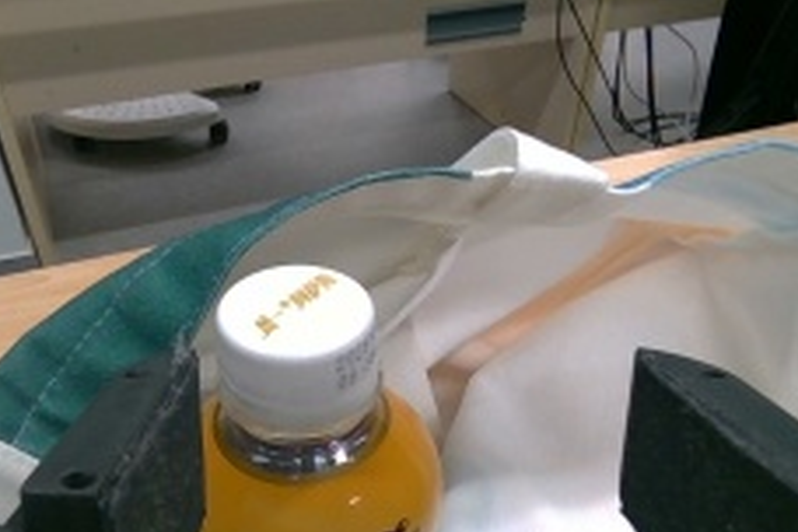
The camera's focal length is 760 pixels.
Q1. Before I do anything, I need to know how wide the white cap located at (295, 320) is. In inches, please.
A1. 1.1 inches

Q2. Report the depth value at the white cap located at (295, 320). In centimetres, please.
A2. 13.6 centimetres

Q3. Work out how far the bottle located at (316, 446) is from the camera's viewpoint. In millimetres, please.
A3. 144 millimetres

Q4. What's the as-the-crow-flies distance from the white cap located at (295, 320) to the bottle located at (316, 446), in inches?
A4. 1.0 inches

